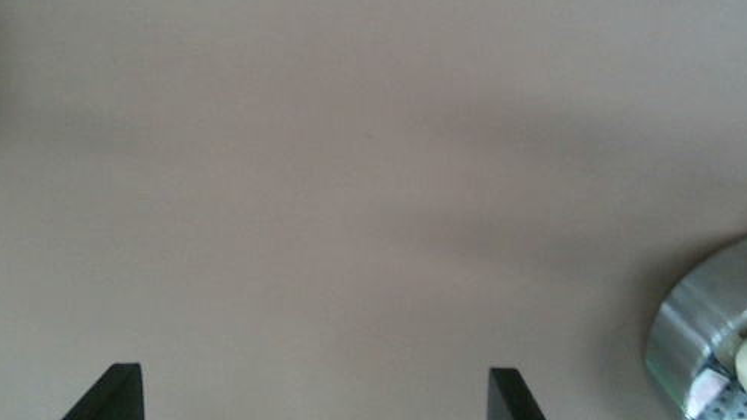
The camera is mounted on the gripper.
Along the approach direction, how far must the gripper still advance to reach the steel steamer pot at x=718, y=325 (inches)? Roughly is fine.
The steel steamer pot at x=718, y=325 is 11 inches ahead.
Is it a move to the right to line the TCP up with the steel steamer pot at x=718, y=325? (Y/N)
Y
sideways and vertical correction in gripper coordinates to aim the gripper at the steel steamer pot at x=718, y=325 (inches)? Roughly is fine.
Move the gripper 12 inches to the right and 4 inches down.
